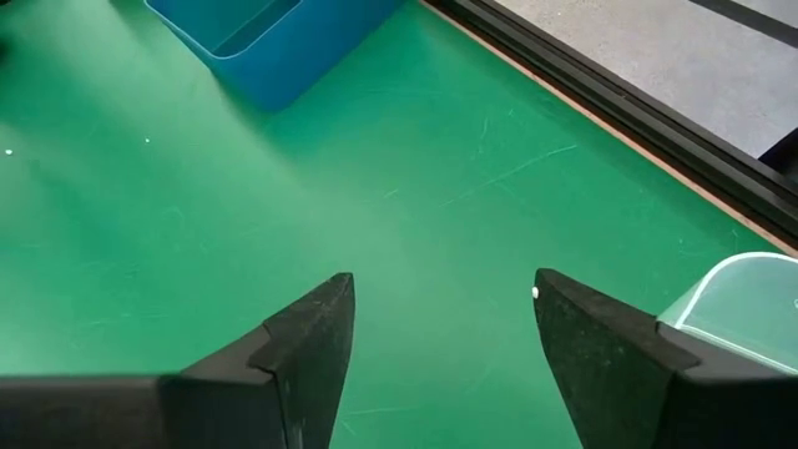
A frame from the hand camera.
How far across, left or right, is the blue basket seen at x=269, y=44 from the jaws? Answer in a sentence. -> The lateral shift required before the jaws line up with the blue basket is 10.0 cm left.
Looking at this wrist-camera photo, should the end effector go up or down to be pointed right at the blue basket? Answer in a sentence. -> To point right at the blue basket, the image-frame shift for the gripper is up.
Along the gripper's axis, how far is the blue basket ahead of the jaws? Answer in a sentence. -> Along the gripper's pointing direction, the blue basket lies ahead of the fingertips by 20.9 cm.
